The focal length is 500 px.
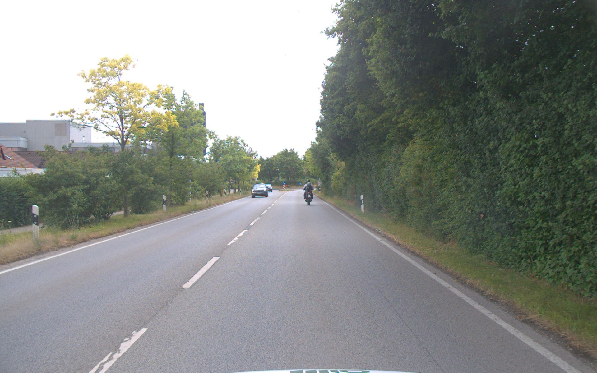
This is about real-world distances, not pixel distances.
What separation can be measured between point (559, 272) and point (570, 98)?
2.52 meters

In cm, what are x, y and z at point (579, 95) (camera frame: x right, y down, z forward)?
(369, -112, 671)

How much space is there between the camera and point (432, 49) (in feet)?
31.4

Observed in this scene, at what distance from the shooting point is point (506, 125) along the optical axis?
8.43 meters

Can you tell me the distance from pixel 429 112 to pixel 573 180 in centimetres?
480

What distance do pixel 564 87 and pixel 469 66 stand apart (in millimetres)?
2539

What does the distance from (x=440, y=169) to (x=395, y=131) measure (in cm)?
573

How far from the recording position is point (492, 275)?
807cm

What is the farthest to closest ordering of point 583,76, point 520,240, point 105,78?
point 105,78, point 520,240, point 583,76

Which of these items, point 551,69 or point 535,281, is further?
point 535,281

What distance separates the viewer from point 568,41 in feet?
21.6

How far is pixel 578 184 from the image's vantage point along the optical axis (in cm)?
676

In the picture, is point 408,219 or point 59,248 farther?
point 408,219

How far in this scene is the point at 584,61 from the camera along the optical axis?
253 inches

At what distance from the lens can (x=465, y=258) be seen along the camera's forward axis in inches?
386

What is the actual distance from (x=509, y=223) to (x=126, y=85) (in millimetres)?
18389

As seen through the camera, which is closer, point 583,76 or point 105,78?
point 583,76

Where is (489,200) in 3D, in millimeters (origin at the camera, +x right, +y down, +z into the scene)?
(3586, 306, 9675)

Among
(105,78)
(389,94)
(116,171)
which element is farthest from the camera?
(105,78)

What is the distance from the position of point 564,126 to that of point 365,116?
13.3 meters

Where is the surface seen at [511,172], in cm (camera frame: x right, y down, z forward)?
(363, -18, 875)

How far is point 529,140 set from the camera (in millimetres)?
7655

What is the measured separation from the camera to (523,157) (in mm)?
7838
